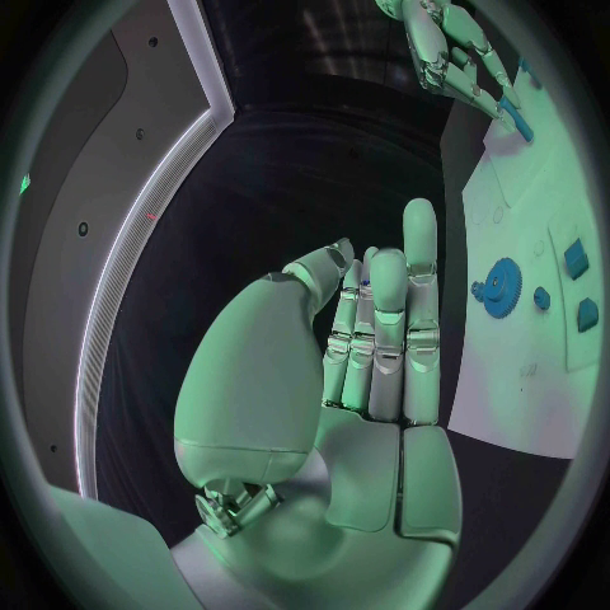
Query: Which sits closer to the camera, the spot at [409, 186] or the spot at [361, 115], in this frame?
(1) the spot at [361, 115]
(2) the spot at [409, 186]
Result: 2
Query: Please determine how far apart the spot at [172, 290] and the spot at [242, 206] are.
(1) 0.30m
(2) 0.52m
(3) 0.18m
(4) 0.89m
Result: 2
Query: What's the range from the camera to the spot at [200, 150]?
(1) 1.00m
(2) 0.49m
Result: 1
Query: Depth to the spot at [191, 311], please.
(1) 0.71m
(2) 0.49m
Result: 1
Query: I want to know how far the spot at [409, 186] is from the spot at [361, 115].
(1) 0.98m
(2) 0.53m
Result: 2
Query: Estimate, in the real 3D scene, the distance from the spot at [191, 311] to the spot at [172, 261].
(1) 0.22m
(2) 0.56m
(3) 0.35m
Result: 3
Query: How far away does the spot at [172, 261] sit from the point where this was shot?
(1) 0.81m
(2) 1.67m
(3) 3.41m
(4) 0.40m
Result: 1
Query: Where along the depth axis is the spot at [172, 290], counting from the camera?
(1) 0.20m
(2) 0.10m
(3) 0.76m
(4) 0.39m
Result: 3
